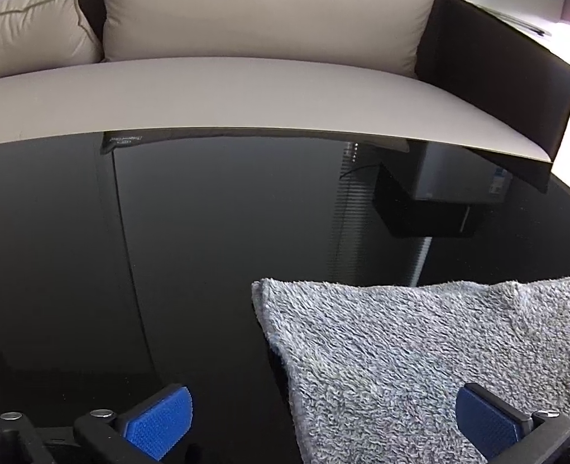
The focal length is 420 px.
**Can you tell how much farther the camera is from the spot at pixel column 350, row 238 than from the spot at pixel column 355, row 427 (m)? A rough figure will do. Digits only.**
0.13

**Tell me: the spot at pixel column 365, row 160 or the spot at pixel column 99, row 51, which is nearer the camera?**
spot at pixel column 365, row 160

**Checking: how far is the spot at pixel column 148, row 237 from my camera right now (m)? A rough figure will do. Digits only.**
0.28

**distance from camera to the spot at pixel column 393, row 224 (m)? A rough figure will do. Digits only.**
0.31

